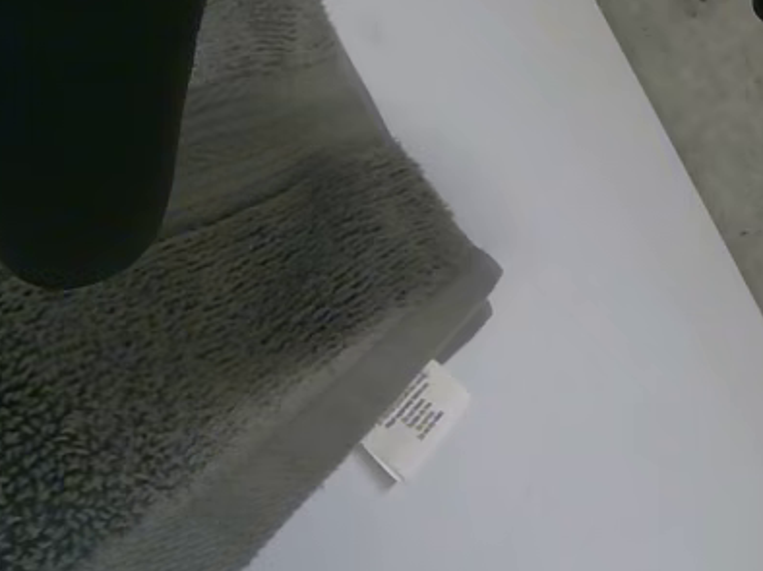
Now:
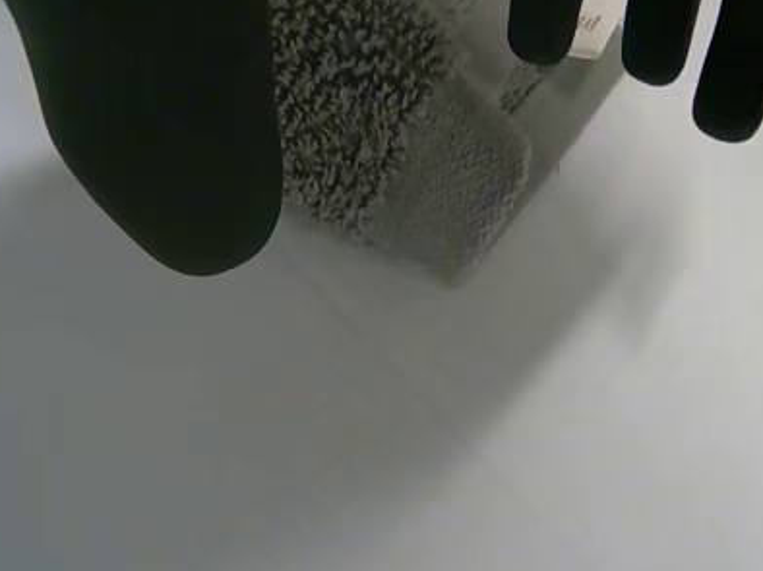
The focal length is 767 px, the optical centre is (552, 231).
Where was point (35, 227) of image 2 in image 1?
out of view
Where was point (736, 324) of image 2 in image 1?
out of view
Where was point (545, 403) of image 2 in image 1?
out of view
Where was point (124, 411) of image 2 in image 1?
out of view
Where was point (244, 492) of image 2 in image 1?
out of view
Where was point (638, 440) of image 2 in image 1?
out of view
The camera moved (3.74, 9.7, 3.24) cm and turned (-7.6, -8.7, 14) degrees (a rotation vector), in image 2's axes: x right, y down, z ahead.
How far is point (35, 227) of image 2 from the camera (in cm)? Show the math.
Same point in image 1: out of view, so can't triangulate
Estimated depth ≈ 12.2 cm
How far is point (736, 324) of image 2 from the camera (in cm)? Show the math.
Same point in image 1: out of view, so can't triangulate
Estimated depth ≈ 23.3 cm
